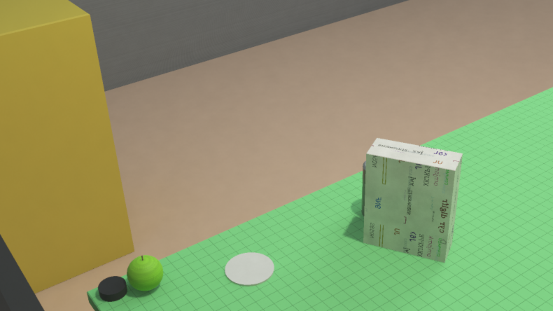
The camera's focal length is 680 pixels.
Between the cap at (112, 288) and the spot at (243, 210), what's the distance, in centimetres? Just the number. 141
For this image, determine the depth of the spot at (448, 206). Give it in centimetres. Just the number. 122
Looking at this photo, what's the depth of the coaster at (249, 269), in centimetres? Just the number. 128
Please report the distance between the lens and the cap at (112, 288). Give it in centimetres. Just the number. 123
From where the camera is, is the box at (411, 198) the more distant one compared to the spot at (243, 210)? No.
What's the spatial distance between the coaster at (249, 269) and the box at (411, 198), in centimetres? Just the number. 33
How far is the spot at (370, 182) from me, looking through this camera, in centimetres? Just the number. 126
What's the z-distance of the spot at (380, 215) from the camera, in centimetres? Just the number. 129
